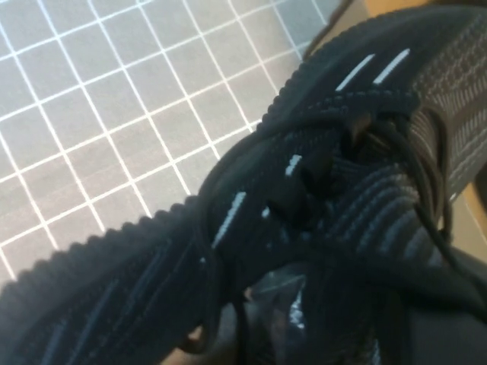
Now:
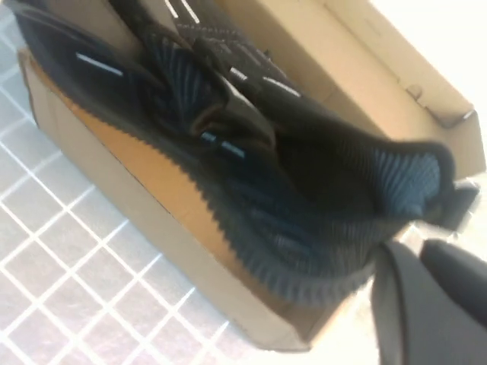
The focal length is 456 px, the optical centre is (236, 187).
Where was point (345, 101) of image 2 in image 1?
out of view
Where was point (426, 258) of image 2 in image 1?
on the gripper
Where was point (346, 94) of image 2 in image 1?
out of view
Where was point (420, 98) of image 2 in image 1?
out of view
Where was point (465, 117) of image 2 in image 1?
out of view
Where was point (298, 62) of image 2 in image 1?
out of view
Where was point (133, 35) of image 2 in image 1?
moved
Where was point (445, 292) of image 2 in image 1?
on the gripper
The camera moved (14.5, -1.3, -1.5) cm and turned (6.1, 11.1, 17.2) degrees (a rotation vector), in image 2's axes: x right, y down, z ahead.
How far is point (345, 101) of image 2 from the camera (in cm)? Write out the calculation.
Match in image 1: out of view, so can't triangulate
Depth: about 43.1 cm
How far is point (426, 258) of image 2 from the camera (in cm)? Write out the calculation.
Match in image 1: it moves with the camera, so can't triangulate
Depth: about 10.1 cm
